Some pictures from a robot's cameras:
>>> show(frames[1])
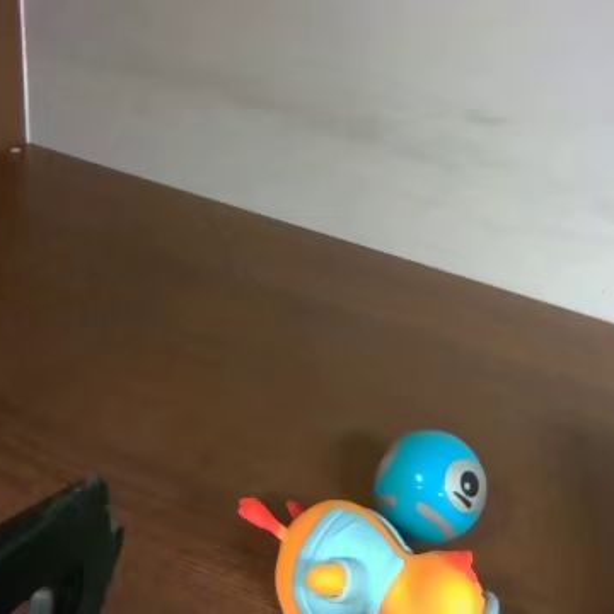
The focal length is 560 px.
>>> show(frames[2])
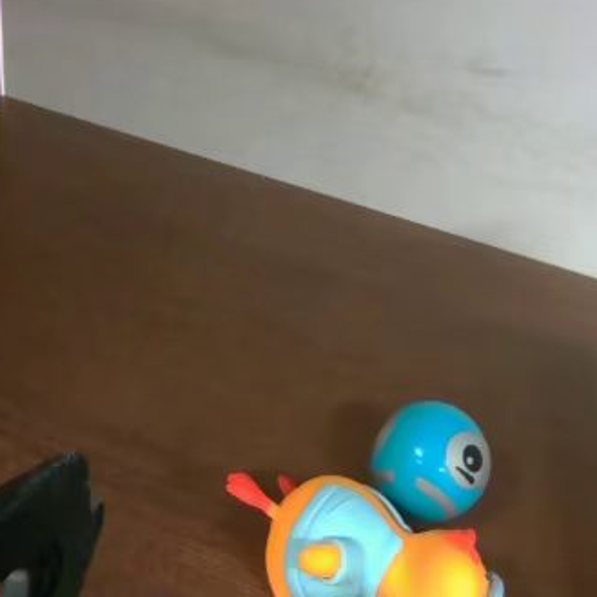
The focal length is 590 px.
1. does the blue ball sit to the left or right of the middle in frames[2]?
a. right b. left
a
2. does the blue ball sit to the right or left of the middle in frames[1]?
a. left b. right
b
